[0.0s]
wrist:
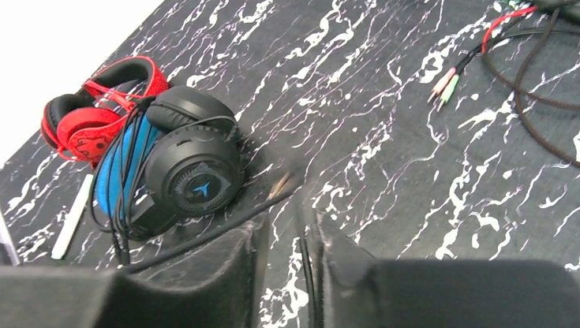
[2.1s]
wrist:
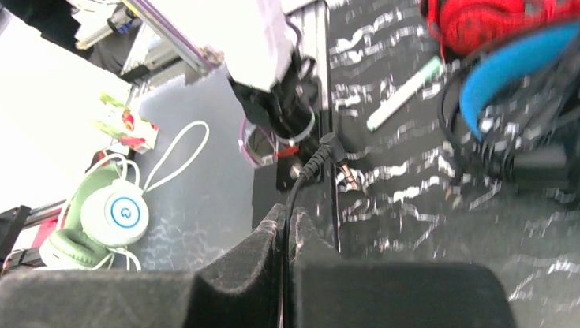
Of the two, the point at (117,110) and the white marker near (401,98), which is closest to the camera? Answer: The closer one is the white marker near (401,98).
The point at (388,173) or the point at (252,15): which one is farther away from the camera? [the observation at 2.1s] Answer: The point at (388,173), it's more distant.
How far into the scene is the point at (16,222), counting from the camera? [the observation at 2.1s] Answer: Approximately 31.0 in.
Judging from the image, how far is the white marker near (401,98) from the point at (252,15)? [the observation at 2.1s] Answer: Roughly 9.1 in.
